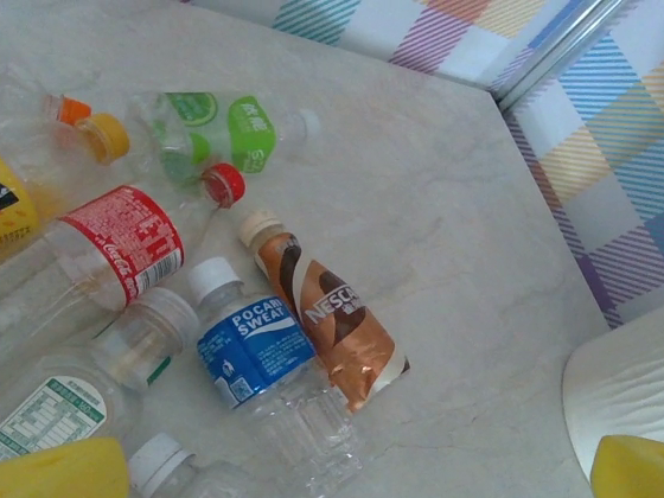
(1) tcp to the blue-labelled bottle at (255, 350) along the approach axis, how far
Answer in cm.
Solution: ~15.6 cm
(2) Where is the blue-labelled bottle at (255, 350) left-right relative to the gripper fingers, and how far? Answer in cm.
Solution: 5.7 cm left
